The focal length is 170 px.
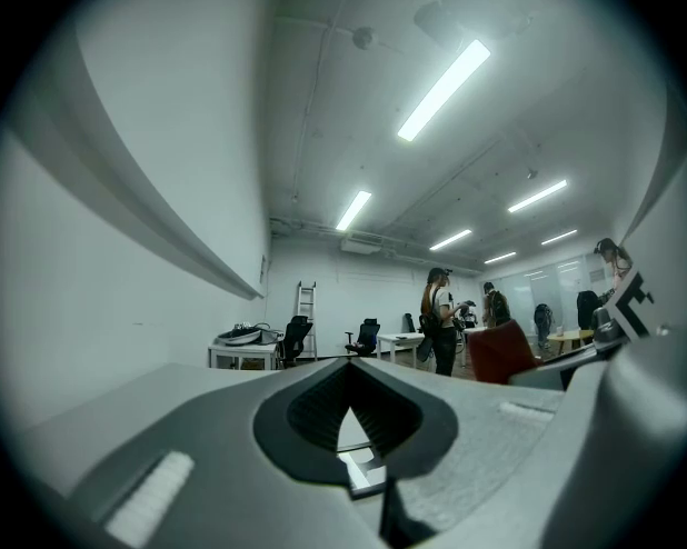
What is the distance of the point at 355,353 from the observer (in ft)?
12.093

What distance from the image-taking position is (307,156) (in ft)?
6.948

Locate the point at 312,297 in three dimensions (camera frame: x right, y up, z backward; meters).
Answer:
(-0.705, -0.527, -3.815)

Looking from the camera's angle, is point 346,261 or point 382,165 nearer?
point 382,165

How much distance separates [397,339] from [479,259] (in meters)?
5.419

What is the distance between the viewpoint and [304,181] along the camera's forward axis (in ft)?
8.554

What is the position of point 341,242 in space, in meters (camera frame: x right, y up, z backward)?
(-0.042, 0.790, -4.120)

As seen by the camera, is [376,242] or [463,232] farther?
[376,242]

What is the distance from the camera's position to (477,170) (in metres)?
2.254

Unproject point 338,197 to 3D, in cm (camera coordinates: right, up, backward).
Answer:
(-9.8, 148.1, -303.8)

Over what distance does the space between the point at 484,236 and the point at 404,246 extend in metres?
2.891

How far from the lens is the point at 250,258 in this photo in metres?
2.105

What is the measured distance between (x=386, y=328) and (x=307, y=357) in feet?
6.945

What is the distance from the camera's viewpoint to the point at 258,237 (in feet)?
8.195

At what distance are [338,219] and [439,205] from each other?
7.722 ft

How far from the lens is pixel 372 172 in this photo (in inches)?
97.43

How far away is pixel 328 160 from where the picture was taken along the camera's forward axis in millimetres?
2233

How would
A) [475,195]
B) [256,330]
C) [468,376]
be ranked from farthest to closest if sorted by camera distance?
[475,195] → [468,376] → [256,330]

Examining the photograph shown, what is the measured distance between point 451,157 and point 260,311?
452.3 centimetres

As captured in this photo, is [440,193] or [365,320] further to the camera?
[365,320]

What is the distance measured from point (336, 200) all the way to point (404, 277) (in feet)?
9.997

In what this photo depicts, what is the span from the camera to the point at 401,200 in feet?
10.311

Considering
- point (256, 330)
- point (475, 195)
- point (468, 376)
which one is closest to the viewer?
point (256, 330)
